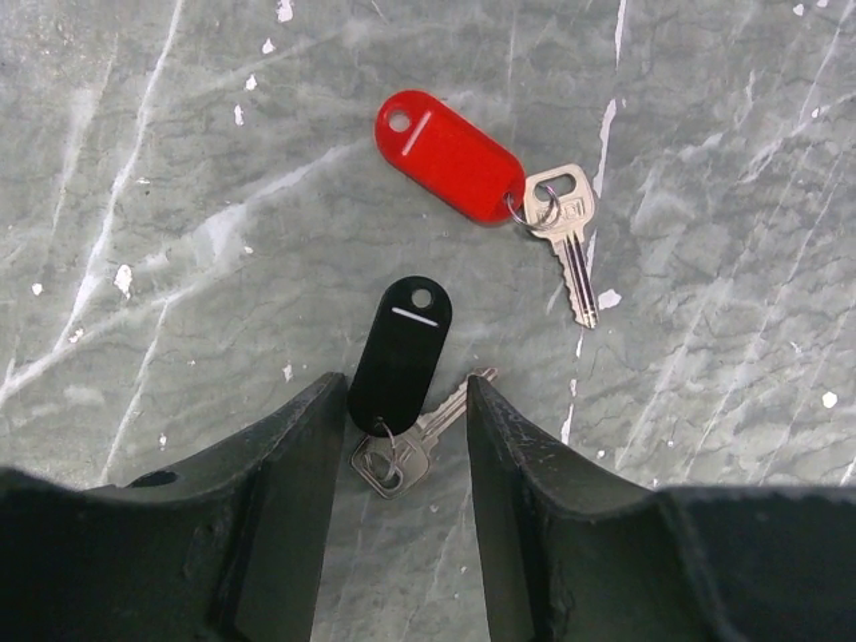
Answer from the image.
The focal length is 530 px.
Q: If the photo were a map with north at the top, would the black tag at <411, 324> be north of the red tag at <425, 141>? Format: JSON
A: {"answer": "no"}
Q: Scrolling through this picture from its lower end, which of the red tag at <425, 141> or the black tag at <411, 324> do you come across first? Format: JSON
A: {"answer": "the black tag"}
